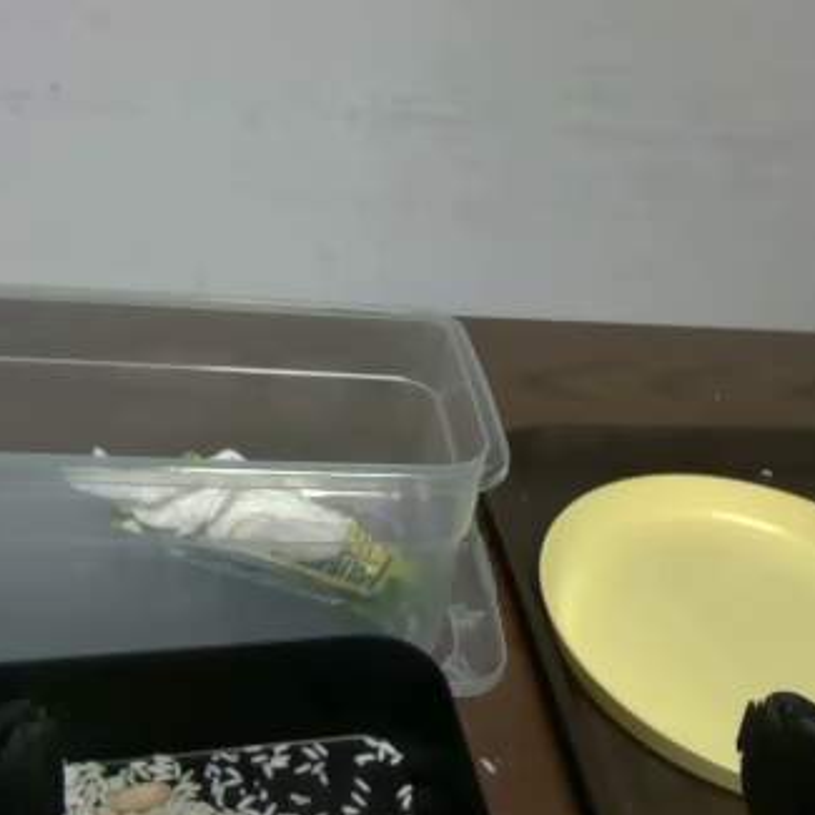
From the end effector fingertips to the yellow plate seen at 728,593 it is 30.7 cm.
